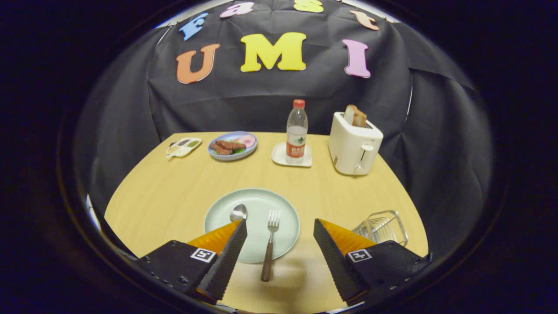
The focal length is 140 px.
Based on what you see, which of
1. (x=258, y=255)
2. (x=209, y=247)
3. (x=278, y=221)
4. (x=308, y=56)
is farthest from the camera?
(x=308, y=56)

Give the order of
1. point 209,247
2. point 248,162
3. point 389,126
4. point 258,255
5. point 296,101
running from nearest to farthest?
point 209,247
point 258,255
point 296,101
point 248,162
point 389,126

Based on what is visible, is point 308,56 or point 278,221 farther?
point 308,56

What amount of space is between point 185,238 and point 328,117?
87.0cm

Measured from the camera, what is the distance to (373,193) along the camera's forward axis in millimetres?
348

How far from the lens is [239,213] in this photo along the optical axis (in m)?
0.298

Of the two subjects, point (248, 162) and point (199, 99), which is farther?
point (199, 99)

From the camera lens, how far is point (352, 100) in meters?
0.660

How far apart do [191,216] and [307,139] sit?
57.2 centimetres

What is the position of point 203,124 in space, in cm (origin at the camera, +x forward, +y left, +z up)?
(78.5, 51.7, 26.0)

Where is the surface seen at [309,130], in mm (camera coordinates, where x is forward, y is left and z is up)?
(794, -152, 194)

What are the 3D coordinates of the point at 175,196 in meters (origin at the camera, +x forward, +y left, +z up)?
(0.326, 0.335, -0.131)

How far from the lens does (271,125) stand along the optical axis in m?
0.790

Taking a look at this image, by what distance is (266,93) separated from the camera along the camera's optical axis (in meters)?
0.685

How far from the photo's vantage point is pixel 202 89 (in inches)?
25.48

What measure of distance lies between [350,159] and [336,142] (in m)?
0.094

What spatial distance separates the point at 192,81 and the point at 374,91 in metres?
1.113

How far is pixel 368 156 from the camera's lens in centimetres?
35.5

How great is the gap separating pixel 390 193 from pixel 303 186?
0.958 feet

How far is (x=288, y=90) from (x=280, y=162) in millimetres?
477

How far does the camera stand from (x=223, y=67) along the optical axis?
22.66 inches

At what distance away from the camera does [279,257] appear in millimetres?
212

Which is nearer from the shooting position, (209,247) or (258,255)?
(209,247)
